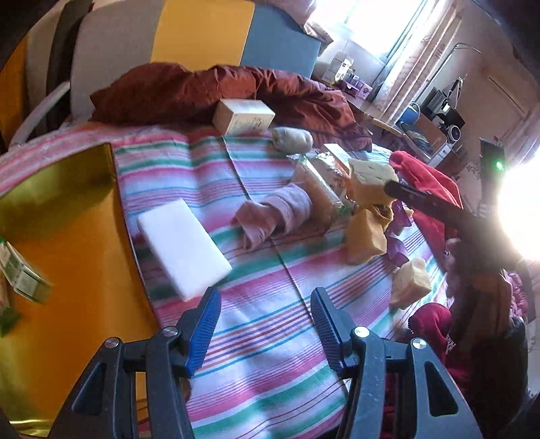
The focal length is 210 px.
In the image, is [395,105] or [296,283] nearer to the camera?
[296,283]

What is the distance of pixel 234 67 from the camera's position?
0.292m

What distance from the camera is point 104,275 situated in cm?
15.4

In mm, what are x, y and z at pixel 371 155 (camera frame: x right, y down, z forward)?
(306, -235, 514)

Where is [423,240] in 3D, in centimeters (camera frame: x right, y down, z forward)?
(37.1, 0.9, 38.5)

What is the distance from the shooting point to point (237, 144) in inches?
12.48

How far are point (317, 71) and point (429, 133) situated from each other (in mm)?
1243

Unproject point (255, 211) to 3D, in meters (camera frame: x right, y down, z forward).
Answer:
(-0.011, -0.027, 0.224)

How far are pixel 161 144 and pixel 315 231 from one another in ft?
0.858

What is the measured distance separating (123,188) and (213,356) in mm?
213

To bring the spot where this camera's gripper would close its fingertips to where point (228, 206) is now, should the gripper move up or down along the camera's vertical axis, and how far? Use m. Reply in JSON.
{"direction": "up", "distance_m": 0.070}

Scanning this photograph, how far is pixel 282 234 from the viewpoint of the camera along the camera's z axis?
242 mm

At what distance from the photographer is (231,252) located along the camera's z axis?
8.40 inches

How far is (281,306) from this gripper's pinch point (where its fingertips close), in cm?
7.8

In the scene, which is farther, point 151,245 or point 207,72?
point 207,72

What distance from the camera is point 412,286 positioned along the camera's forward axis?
0.210 metres

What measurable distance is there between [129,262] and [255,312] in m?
0.133

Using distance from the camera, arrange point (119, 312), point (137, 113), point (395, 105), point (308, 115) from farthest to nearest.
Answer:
point (395, 105)
point (308, 115)
point (137, 113)
point (119, 312)

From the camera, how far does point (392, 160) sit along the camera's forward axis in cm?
50.8

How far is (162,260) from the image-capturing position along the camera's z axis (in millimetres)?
166

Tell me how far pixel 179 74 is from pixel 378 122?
41.31 inches

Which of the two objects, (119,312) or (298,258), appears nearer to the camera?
(119,312)

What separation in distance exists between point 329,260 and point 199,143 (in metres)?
0.260

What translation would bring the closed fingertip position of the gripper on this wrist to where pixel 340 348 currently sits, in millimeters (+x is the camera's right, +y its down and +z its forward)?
(29, 9, -62)

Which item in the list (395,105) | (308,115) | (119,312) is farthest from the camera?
(395,105)

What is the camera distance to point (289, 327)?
18.9cm

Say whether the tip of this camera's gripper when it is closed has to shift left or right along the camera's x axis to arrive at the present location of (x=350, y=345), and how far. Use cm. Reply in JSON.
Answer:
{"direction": "right", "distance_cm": 3.4}
